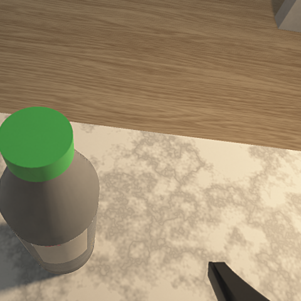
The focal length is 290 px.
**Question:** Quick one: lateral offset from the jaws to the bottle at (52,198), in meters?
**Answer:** Around 0.024 m left.

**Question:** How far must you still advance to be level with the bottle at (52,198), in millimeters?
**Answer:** The bottle at (52,198): 35 mm.

